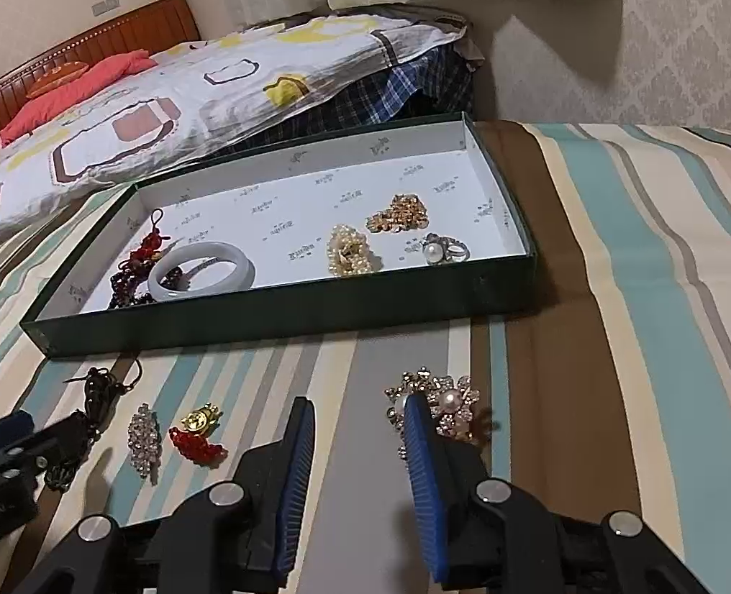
please estimate depth for the spot at pixel <321, 219>
Give it in millimetres.
Answer:
320
I want to know how far the spot at pixel <224, 60> is from the camera. Give it in millimetres.
Answer:
907
Please tell me the depth of the spot at pixel <726, 270> as seen from the camera. Give it in millimetres.
Answer:
199
Compare the depth of the spot at pixel <720, 250> and the spot at pixel <696, 547>. Which is farther?
Answer:
spot at pixel <720, 250>
How far apart, point to point, are the spot at pixel <483, 490> and the spot at pixel <321, 219> in millimetres?
Answer:
266
Quick one: depth of the spot at pixel <399, 303> in millimetres?
Answer:
212
Please give distance of the spot at pixel <224, 60> from the spot at pixel <399, 303>. Give it in millimetres.
Answer:
963
